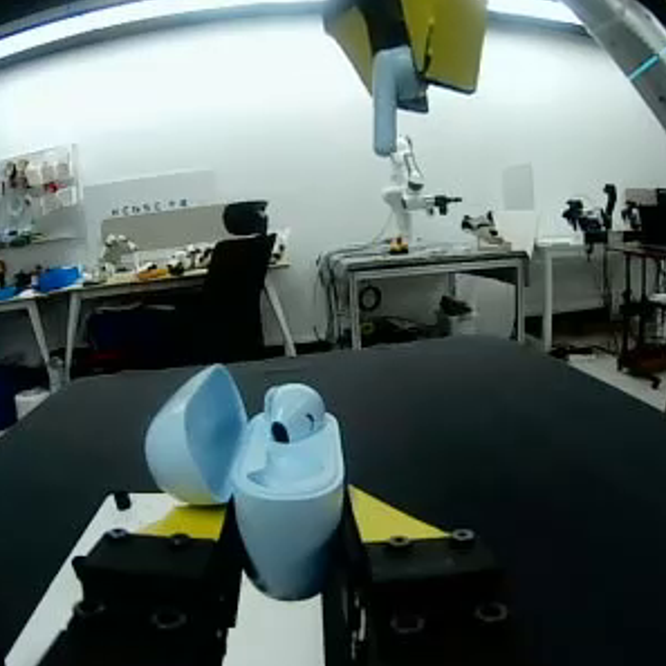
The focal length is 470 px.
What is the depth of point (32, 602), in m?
0.21
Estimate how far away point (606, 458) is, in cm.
31.1
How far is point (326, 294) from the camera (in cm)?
294.5
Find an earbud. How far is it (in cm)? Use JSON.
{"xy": [292, 404], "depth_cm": 11.7}
